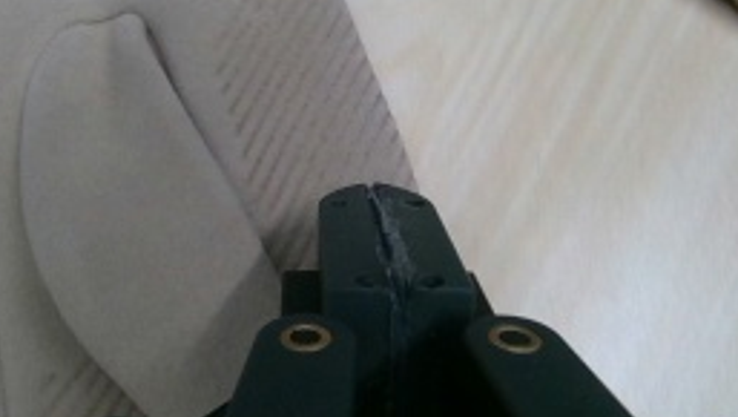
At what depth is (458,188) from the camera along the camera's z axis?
13.2 cm

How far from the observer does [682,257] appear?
0.135 metres

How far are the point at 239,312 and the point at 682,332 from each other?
90 millimetres

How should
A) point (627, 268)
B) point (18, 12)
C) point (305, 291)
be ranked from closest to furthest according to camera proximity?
1. point (305, 291)
2. point (18, 12)
3. point (627, 268)

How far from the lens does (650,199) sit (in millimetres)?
139

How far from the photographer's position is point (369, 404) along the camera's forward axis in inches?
3.14

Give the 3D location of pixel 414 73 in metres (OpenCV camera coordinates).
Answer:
(0.010, -0.030, 0.140)

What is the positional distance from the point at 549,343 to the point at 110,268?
0.061 meters

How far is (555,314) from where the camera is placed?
0.410 feet

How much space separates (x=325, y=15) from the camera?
125 mm

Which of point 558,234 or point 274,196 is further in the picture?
point 558,234

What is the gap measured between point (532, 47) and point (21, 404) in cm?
12.7

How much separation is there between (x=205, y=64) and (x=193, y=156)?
2.2cm

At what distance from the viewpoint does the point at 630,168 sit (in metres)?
0.141

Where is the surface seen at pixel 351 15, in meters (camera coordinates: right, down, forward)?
(-0.004, -0.044, 0.143)

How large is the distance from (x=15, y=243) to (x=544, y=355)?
7.5 centimetres

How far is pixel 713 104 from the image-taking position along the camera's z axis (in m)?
0.153

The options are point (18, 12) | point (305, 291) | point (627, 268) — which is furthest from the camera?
point (627, 268)

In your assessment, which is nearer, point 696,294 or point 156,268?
point 156,268

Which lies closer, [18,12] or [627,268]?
[18,12]

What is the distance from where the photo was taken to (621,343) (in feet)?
0.411

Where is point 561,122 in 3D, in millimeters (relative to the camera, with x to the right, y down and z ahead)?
(43, -19, 143)
